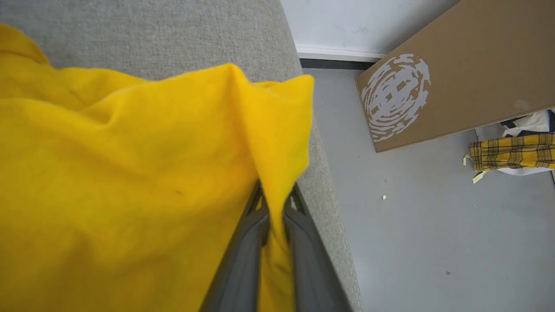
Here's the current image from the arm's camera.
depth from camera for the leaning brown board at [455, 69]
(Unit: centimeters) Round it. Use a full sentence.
In camera coordinates, the leaning brown board at [455, 69] has a depth of 41 cm.
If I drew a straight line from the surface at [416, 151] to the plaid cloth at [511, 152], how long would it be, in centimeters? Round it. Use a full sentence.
The distance from the surface at [416, 151] to the plaid cloth at [511, 152] is 30 cm.
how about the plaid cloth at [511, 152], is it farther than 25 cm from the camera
Yes
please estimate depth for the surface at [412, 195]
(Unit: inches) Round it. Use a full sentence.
The surface at [412, 195] has a depth from the camera of 24 in.
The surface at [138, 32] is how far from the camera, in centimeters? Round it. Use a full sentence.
The surface at [138, 32] sits 12 cm from the camera.
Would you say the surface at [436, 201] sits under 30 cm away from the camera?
No
